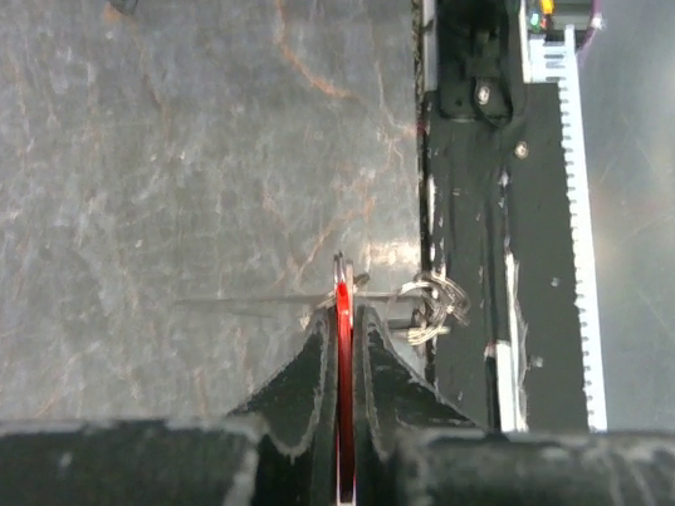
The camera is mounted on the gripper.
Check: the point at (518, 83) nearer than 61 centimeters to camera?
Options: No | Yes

Yes

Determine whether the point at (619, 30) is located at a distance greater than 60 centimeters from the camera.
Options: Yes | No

No

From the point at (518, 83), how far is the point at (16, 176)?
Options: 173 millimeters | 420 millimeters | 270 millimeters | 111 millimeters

420 millimeters

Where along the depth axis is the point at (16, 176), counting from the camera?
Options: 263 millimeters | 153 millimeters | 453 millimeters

453 millimeters

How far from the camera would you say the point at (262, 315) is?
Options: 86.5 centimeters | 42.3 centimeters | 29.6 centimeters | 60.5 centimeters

42.3 centimeters

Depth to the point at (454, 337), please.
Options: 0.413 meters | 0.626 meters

0.413 meters

